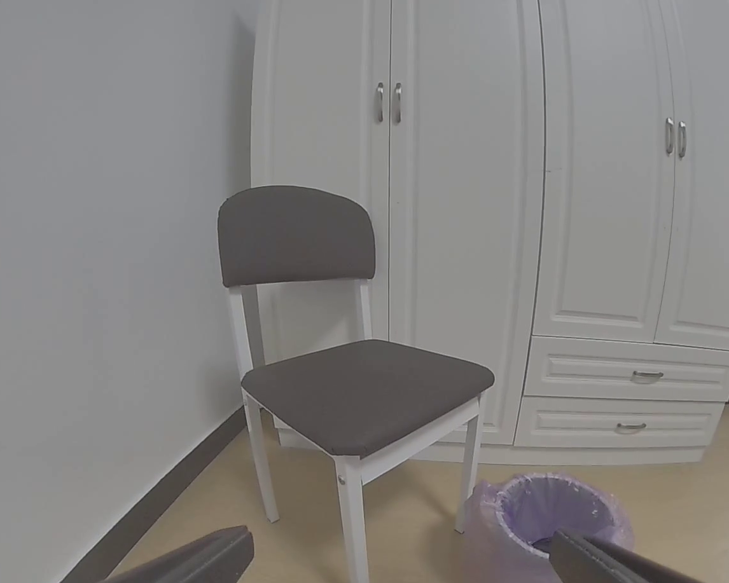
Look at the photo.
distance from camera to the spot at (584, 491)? Around 46.9 centimetres
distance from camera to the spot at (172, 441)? Around 84.2 centimetres
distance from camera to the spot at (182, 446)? Around 87.8 centimetres
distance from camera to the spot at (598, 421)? Around 81.6 centimetres
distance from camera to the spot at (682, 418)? Around 74.0 centimetres
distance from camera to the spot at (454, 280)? Around 87.0 centimetres
